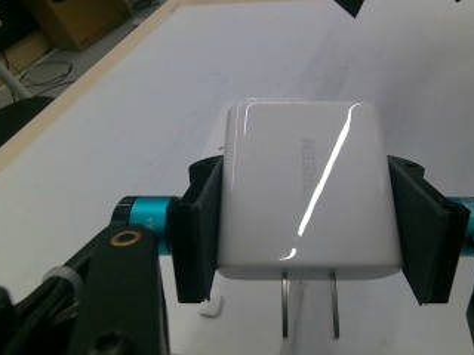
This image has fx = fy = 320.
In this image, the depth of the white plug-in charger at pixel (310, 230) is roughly 8.8 cm.
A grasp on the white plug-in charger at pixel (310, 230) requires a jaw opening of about 4.9 cm.
